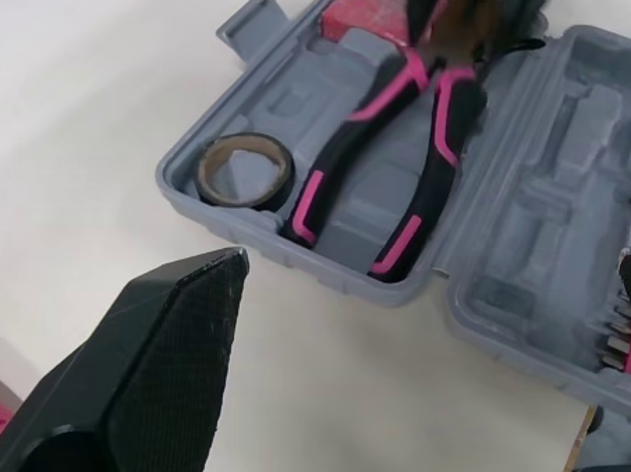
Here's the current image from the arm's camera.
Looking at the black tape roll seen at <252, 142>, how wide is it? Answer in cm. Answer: 4.3 centimeters
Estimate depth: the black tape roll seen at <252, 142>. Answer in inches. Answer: 9.6 inches
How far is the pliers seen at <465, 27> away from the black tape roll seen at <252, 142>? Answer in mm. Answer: 106 millimeters
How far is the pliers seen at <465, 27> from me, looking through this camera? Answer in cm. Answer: 23.9 centimeters
